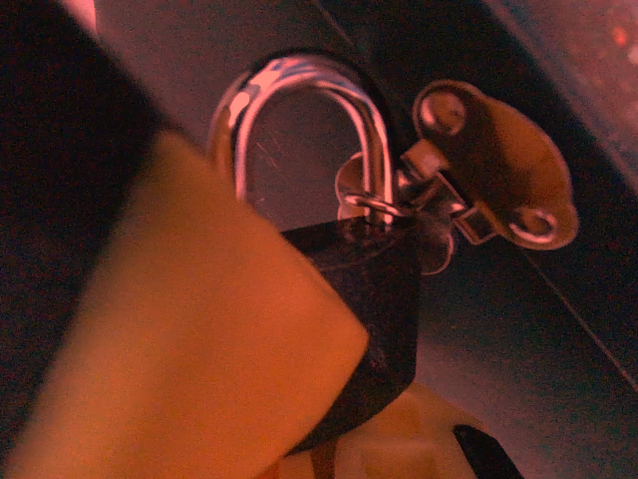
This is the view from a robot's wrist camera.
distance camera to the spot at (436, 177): 3.5 inches
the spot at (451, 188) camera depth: 3.5 inches
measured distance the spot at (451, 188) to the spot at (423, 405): 1.9 inches
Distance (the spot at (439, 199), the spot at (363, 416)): 2.0 inches
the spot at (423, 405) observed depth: 2.8 inches
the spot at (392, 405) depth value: 2.8 inches
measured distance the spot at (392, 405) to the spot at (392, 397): 0.1 inches
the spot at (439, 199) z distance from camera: 3.6 inches
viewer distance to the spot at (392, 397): 2.7 inches
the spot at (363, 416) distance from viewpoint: 2.6 inches
